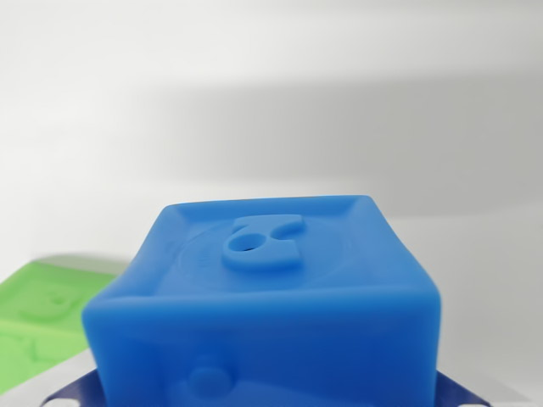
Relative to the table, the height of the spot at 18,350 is 2.0 in.
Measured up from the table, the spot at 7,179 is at 0.0 in.
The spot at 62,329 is 1.8 in above the table.
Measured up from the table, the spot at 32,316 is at 1.6 in.
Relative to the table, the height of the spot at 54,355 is 2.0 in.
